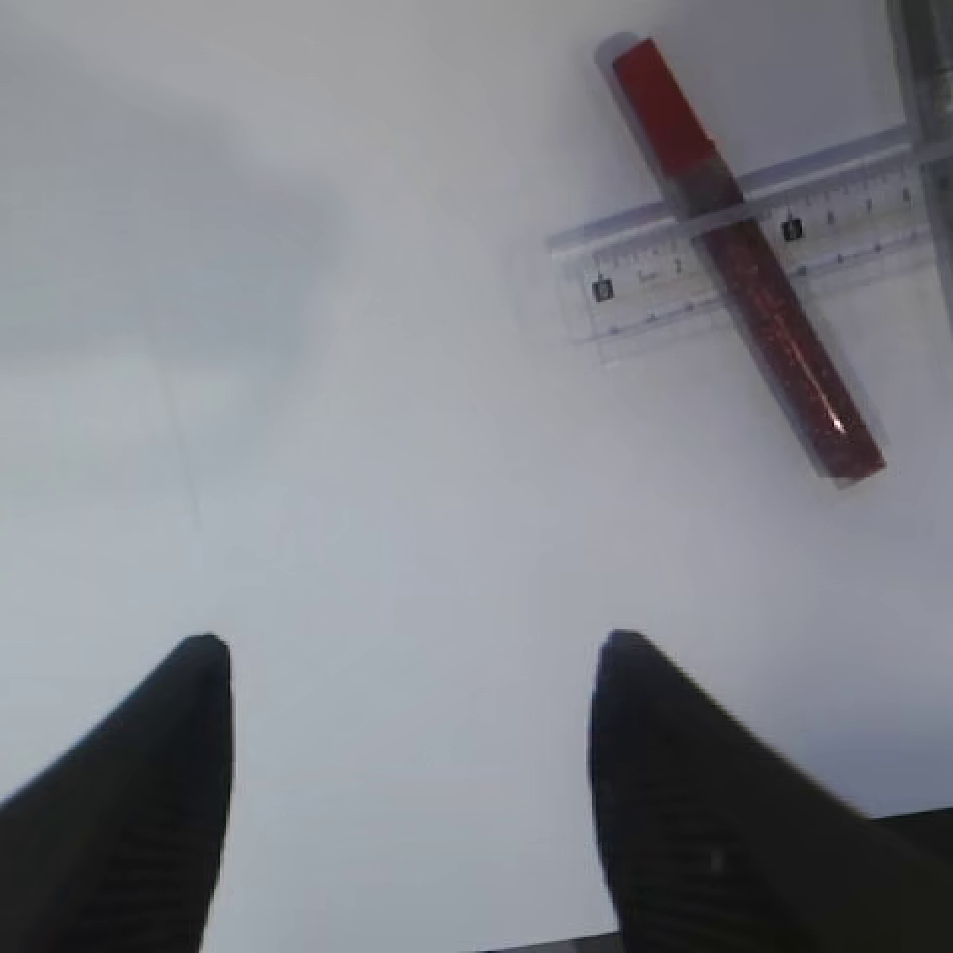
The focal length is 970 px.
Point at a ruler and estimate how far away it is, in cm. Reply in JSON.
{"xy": [840, 209], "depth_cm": 25.3}
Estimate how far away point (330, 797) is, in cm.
28.9
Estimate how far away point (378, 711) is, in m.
0.285
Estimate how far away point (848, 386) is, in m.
0.272
